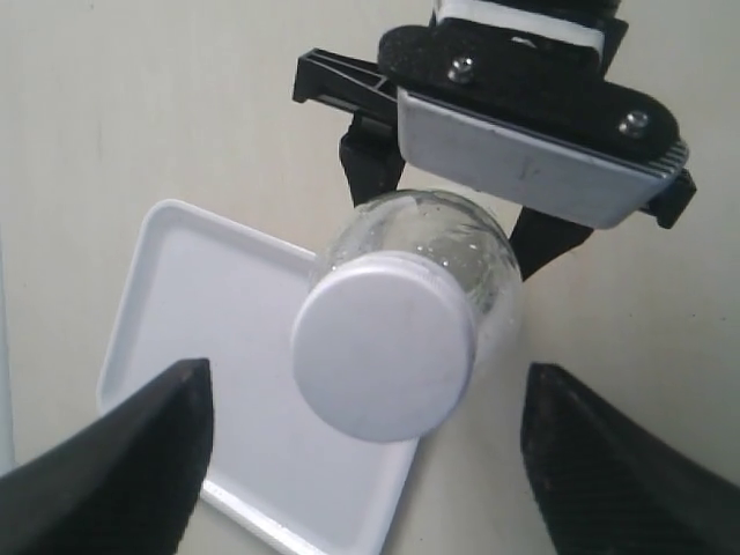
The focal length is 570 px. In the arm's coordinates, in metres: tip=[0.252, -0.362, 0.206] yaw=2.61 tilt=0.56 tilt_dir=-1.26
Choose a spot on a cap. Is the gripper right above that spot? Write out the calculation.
Cap: pixel (384, 345)
Going straight down, the gripper lands at: (379, 401)
Error right in the image ~ 0.002 m
Error up in the image ~ 0.013 m
Image right, in the arm's axes = (cos(yaw), sin(yaw)) = (cos(2.61), sin(2.61)) = (-0.862, 0.507)
Image up, in the arm's axes = (-sin(yaw), cos(yaw)) = (-0.507, -0.862)
Move = error right * image right + error up * image up = 0.002 * (-0.862, 0.507) + 0.013 * (-0.507, -0.862) = (-0.008, -0.010) m
Goal = tip + move = (0.252, -0.362) + (-0.008, -0.010) = (0.244, -0.372) m
Length of the move = sqrt((-0.008)**2 + (-0.010)**2) = 0.013 m
Lined up (within 0.02 m)? 0.013 < 0.02, so yes
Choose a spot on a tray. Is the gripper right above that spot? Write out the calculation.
Tray: pixel (198, 325)
Going straight down, the gripper lands at: (379, 401)
Error right in the image ~ -0.244 m
Error up in the image ~ -0.023 m (measured parallel to the ground, though from here the point appears above the landing spot)
Image right, in the arm's axes = (cos(yaw), sin(yaw)) = (cos(2.61), sin(2.61)) = (-0.862, 0.507)
Image up, in the arm's axes = (-sin(yaw), cos(yaw)) = (-0.507, -0.862)
Move = error right * image right + error up * image up = -0.244 * (-0.862, 0.507) + (-0.023) * (-0.507, -0.862) = (0.222, -0.104) m
Goal = tip + move = (0.252, -0.362) + (0.222, -0.104) = (0.474, -0.466) m
Length of the move = sqrt(0.222**2 + (-0.104)**2) = 0.245 m
Lined up (within 0.02 m)? 0.245 >= 0.02, so no
